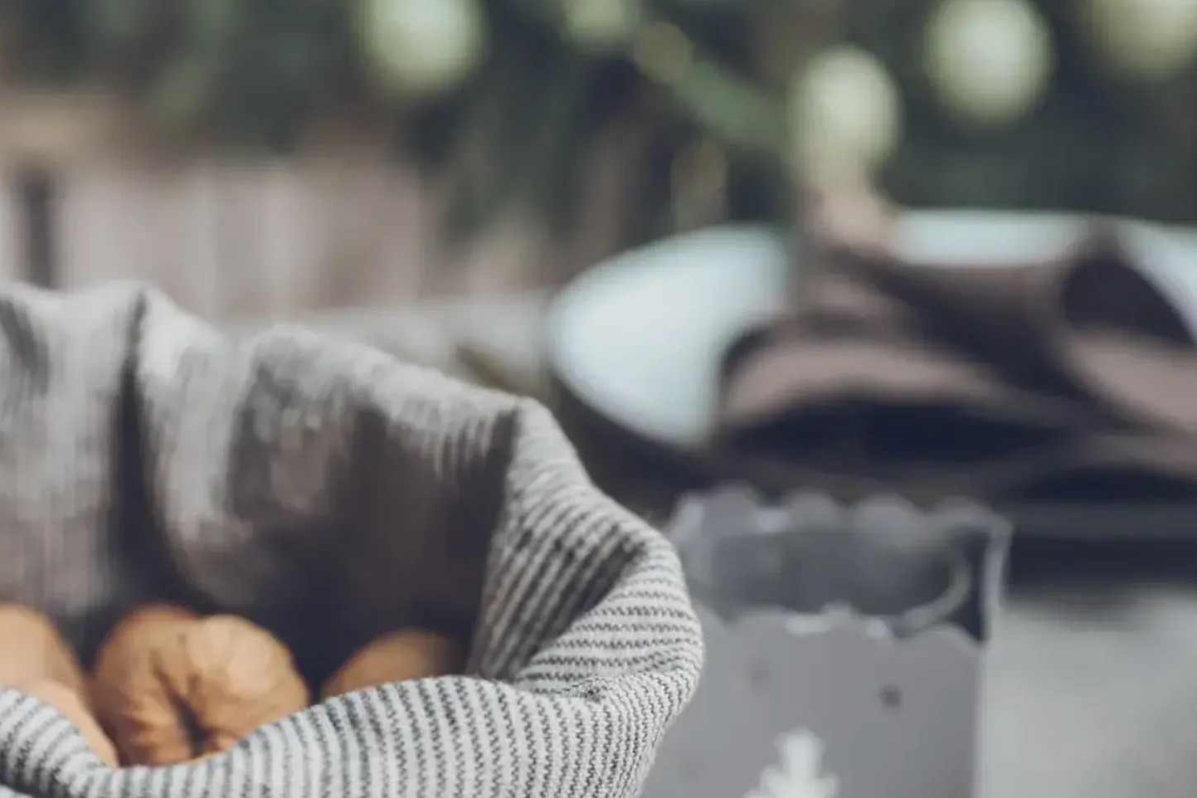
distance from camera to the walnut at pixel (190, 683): 479 millimeters.
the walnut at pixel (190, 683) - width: 37 millimeters.
